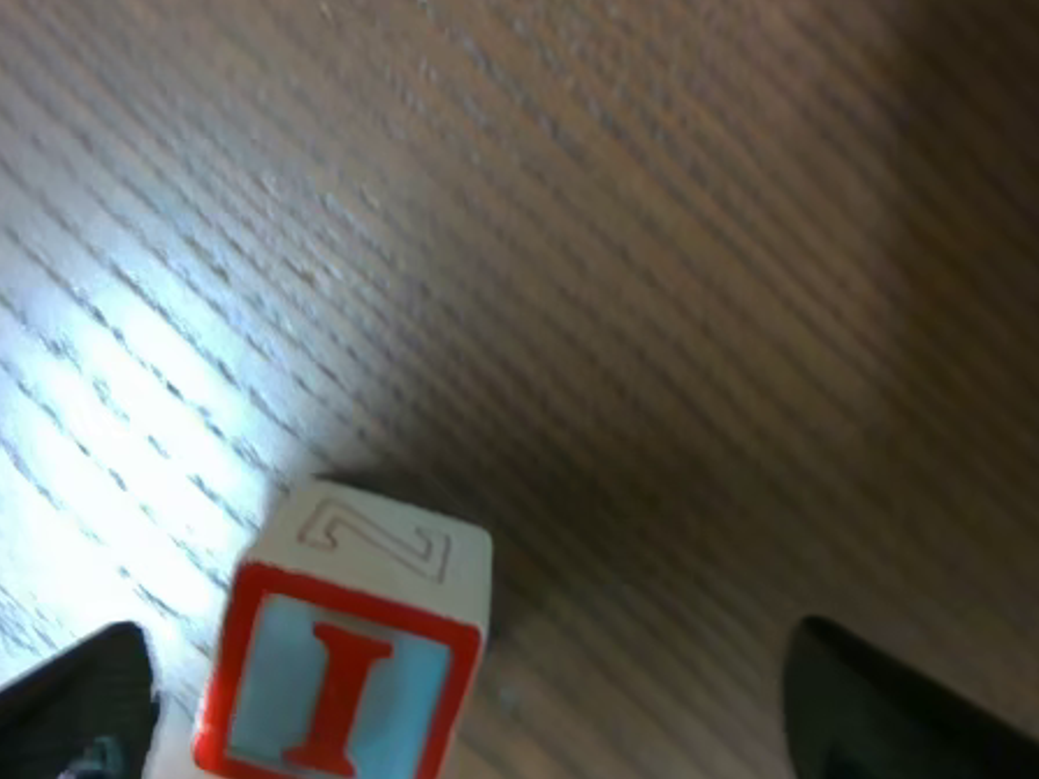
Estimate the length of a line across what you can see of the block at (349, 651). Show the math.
Physical span ≈ 3.0 cm
Edge pixels: (225, 613), (467, 688)
Span in pixels = √((467 − 225)² + (688 − 613)²) = 253 px
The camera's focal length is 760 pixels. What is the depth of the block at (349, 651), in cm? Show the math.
Depth = focal length × physical span / span in pixels = 760 × 3.0 / 253 = 9.0 cm
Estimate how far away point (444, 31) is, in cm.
10.1
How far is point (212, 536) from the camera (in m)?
0.118
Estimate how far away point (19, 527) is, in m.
0.120
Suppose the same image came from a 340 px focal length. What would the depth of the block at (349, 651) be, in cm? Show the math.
Depth = focal length × physical span / span in pixels = 340 × 3.0 / 253 = 4.0 cm
